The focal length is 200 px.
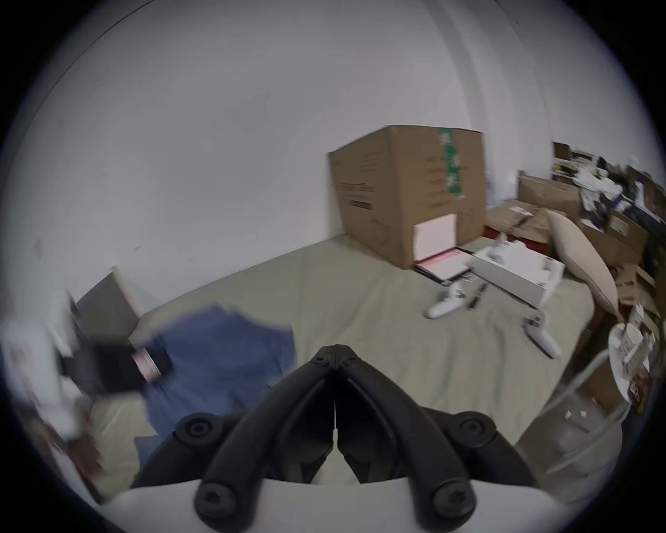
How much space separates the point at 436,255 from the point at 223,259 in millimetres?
1059

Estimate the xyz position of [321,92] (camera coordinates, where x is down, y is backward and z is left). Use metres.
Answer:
(-0.974, -0.817, 0.067)

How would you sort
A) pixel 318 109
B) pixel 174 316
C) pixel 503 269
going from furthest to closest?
pixel 318 109
pixel 174 316
pixel 503 269

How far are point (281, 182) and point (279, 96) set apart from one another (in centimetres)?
49.8

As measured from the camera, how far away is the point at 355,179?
812 millimetres

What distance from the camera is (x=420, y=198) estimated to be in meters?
0.59

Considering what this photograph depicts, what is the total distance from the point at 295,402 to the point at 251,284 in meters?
0.88

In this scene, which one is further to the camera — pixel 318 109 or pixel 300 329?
pixel 318 109

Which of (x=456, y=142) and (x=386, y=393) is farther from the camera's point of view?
(x=456, y=142)

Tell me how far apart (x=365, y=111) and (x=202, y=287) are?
1.41 metres

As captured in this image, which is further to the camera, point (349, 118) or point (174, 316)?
point (349, 118)

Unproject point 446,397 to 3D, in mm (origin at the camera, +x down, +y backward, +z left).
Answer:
(236, -268, -205)

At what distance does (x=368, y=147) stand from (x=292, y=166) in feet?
1.62

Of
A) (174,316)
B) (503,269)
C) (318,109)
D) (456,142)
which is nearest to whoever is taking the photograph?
(503,269)

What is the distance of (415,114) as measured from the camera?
1.01 metres

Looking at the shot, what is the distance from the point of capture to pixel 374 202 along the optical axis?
0.73m

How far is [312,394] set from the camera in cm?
6.8

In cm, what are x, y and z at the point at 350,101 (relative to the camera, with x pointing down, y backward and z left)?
(-95.9, -88.2, -10.4)

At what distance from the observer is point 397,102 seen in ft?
3.11

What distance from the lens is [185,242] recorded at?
0.89 m

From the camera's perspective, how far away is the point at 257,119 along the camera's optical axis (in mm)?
792

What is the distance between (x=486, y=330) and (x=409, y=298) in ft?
0.78

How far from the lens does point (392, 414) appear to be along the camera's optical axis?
0.05 metres
